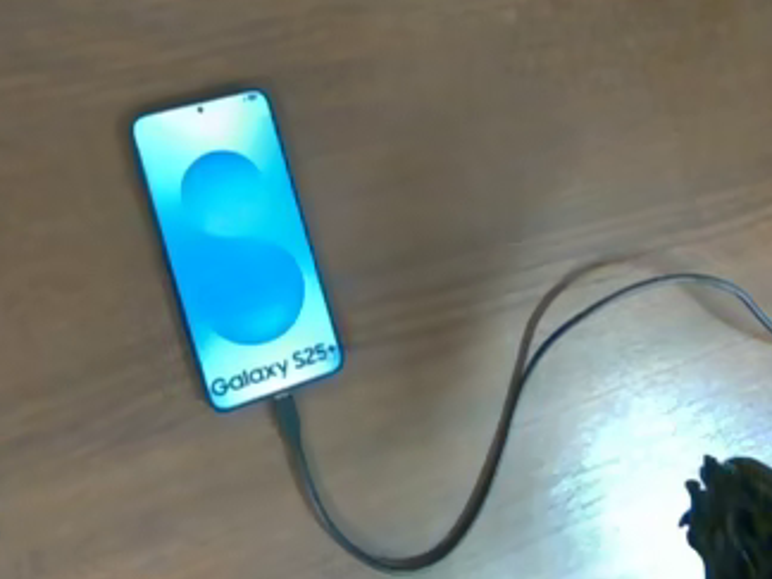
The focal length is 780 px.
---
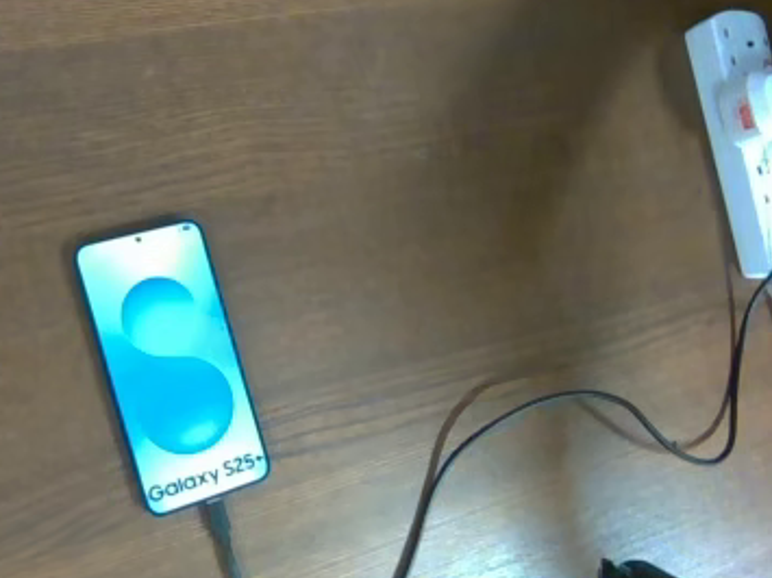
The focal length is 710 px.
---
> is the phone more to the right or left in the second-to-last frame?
left
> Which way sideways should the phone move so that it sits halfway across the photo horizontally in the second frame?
right
